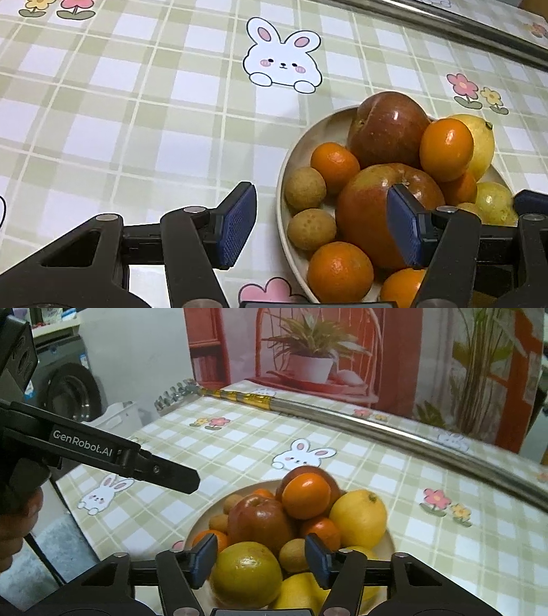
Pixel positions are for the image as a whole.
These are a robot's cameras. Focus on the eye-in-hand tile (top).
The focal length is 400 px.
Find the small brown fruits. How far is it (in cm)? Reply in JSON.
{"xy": [306, 190], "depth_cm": 22.7}
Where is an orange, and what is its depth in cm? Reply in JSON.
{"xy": [340, 271], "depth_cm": 19.4}
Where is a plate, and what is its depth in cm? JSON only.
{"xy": [289, 163], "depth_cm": 24.2}
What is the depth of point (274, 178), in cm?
26.1
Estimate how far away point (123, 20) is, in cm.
31.6
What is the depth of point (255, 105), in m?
0.301
